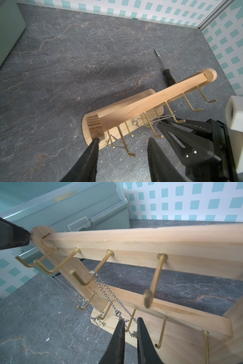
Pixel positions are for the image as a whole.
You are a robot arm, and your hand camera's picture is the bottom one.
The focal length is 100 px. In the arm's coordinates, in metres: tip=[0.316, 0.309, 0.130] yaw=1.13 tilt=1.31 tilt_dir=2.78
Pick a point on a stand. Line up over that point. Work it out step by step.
Stand: at (160, 240)
Going straight down, the gripper lands at: (149, 356)
Gap right in the image: about 0.036 m
Gap up in the image: about 0.019 m
Image right, in the arm's axes = (cos(yaw), sin(yaw)) = (cos(1.13), sin(1.13)) = (0.427, 0.904)
Image up, in the arm's axes = (-sin(yaw), cos(yaw)) = (-0.904, 0.427)
Move = gap right * image right + gap up * image up = 0.036 * (0.427, 0.904) + 0.019 * (-0.904, 0.427) = (-0.002, 0.041) m
New position = tip + move = (0.316, 0.309) + (-0.002, 0.041) = (0.314, 0.350) m
Length of the move = sqrt((-0.002)^2 + 0.041^2) = 0.041 m
Lined up already (within 0.02 m)? 0.041 >= 0.02, so no
